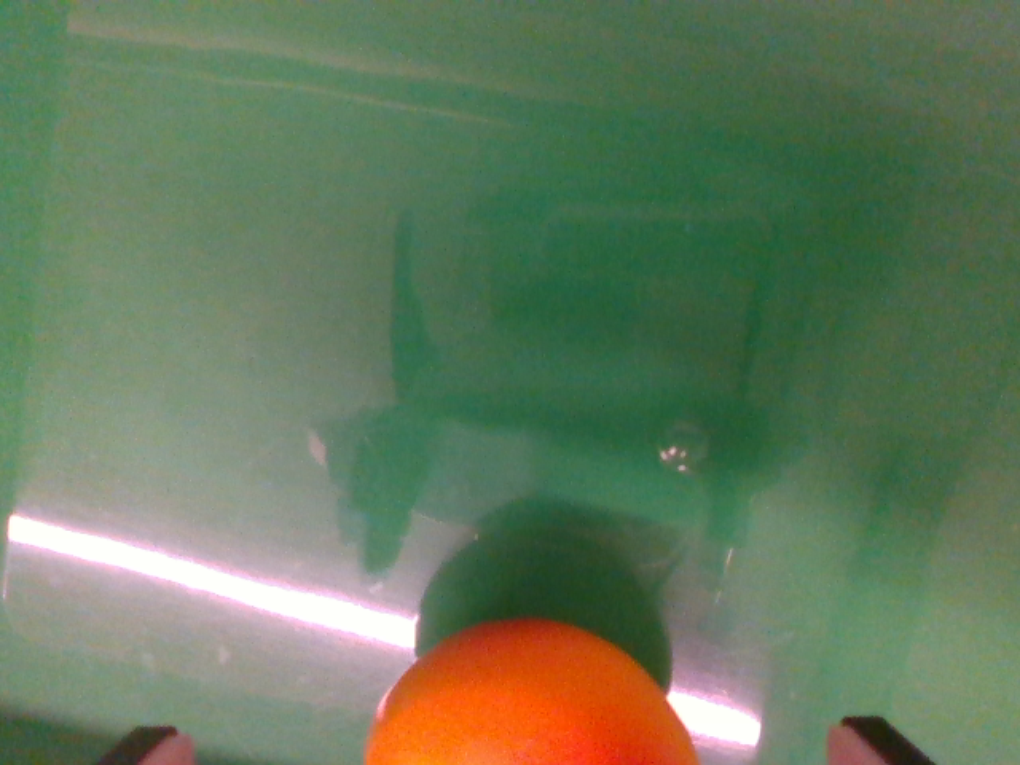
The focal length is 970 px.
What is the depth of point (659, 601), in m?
0.191
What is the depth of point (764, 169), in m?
0.176
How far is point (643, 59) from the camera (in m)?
0.174
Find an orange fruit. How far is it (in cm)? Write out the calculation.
Location: (521, 692)
Opposite edges: (389, 691), (662, 691)
Apparent span = 662 − 389 = 273 px
Actual span ≈ 4.6 cm
Depth = focal length × actual span ÷ apparent span = 970 × 4.6 ÷ 273 = 16.3 cm
